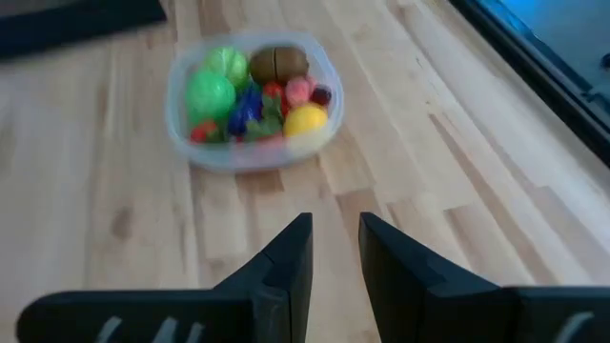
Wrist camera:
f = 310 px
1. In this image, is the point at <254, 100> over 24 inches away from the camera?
No
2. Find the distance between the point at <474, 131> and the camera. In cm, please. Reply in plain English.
The point at <474, 131> is at a depth of 33.9 centimeters.
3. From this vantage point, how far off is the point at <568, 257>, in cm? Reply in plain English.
From the viewpoint of this photo, the point at <568, 257> is 26.4 centimeters away.
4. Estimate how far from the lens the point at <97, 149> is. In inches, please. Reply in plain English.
The point at <97, 149> lies at roughly 12.9 inches from the camera.
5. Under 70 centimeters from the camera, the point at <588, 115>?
Yes
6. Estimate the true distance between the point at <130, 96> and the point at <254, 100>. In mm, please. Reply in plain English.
As the crow flies, the point at <130, 96> to the point at <254, 100> is 171 millimeters.
